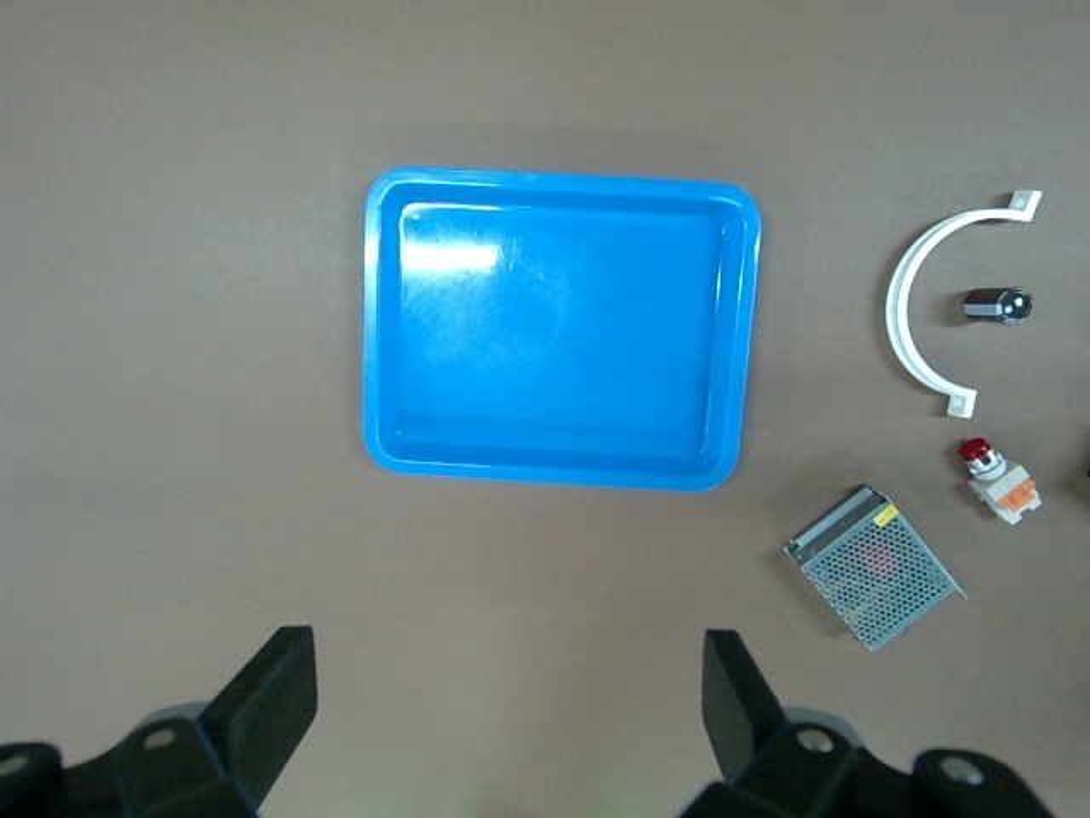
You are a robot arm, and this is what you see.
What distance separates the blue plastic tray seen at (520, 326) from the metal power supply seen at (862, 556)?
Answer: Approximately 369 millimetres.
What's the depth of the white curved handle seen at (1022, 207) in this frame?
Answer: Estimated at 549 millimetres.
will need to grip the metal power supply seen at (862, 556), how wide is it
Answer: The metal power supply seen at (862, 556): about 122 millimetres.
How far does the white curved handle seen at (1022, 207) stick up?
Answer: It's 25 millimetres tall.
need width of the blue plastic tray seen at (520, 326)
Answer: Roughly 333 millimetres.
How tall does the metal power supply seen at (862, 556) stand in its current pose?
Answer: Its top is 41 millimetres up.
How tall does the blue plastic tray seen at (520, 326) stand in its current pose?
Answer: It's 31 millimetres tall.
